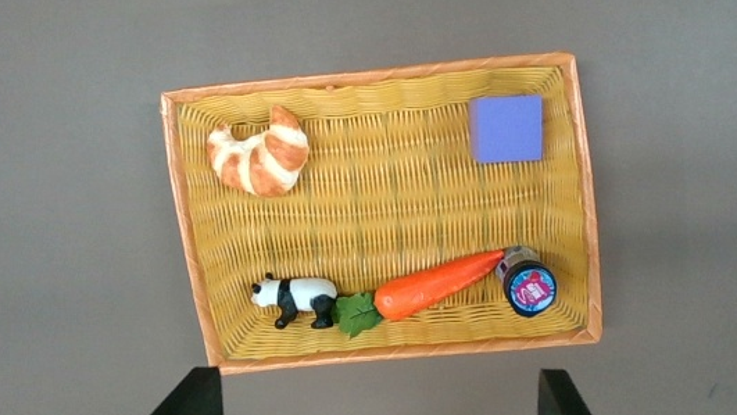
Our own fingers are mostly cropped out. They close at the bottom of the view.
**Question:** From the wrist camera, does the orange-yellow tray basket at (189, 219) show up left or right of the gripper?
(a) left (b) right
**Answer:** a

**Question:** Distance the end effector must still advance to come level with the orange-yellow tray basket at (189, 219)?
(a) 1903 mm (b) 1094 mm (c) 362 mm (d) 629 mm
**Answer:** c

